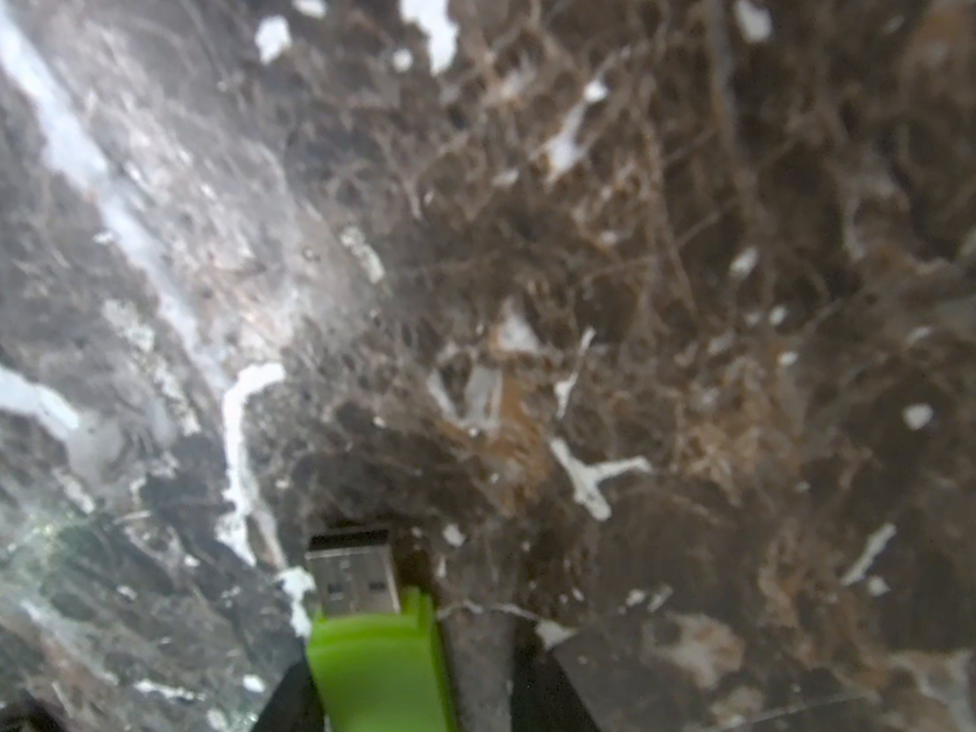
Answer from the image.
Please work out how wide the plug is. 1.2 centimetres
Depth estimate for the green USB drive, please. 8.6 centimetres
